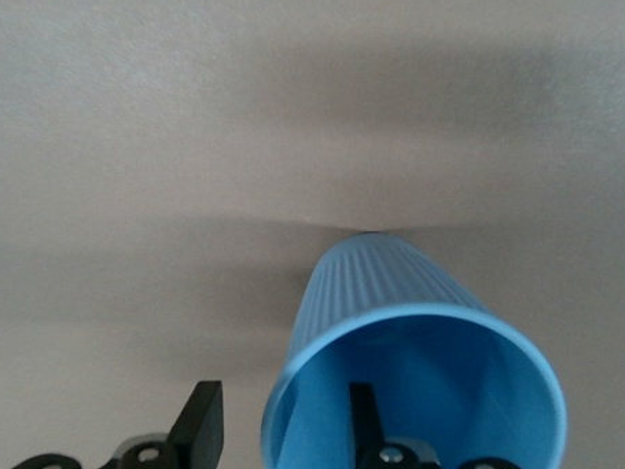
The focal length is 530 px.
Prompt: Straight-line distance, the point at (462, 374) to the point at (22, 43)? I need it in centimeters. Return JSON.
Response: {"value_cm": 21.2}

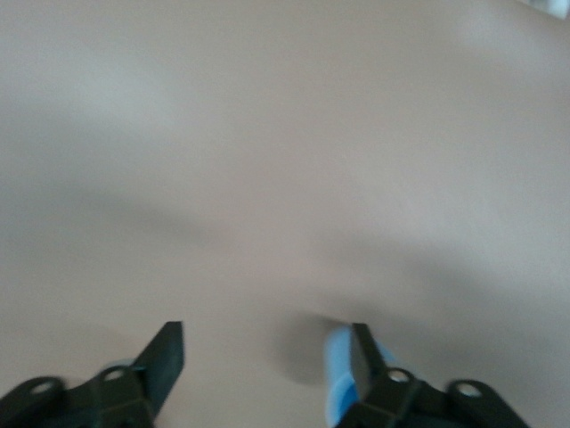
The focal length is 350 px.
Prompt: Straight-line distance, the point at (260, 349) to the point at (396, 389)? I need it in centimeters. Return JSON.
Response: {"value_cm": 30.2}

